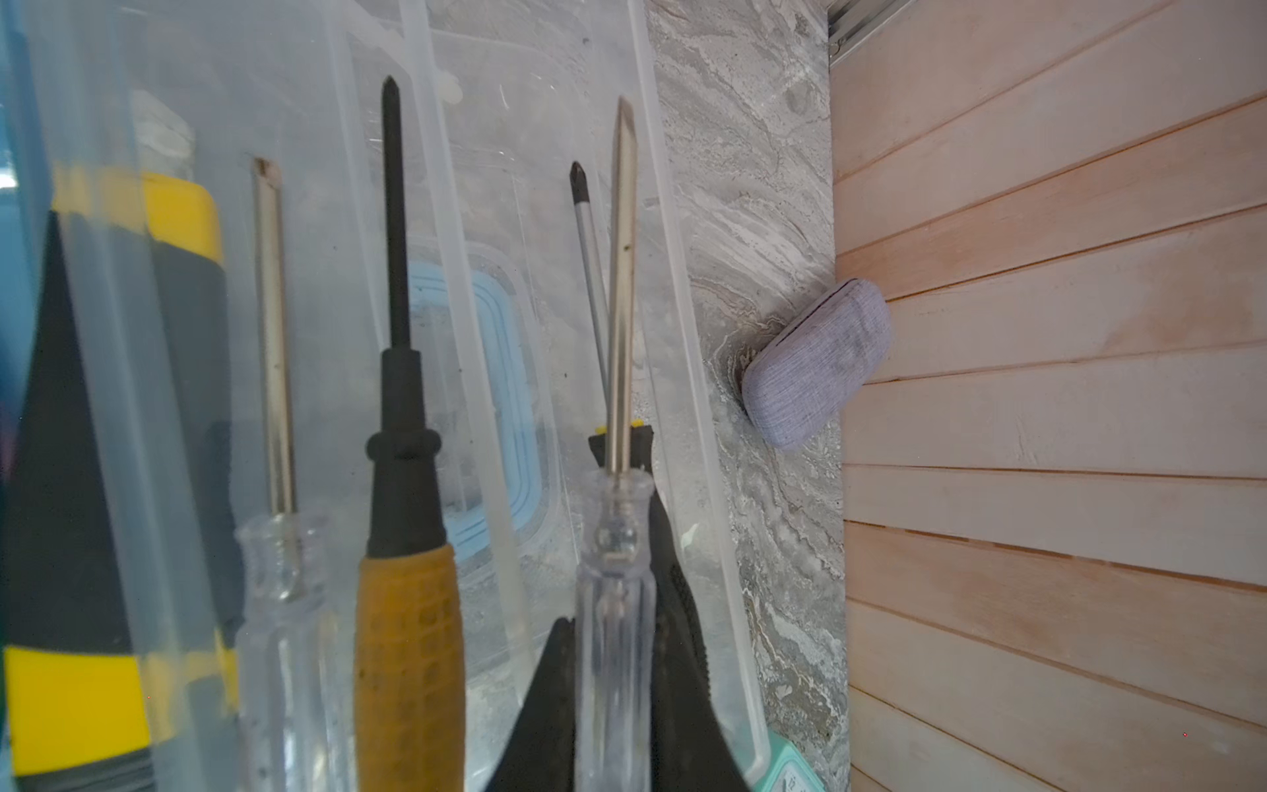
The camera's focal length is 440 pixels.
What gripper opening do I need for the grey case, in cm? Round it. Answer: Approx. 6cm.
What's the z-distance of the grey case from the camera, in cm? Round it. Answer: Approx. 29cm.
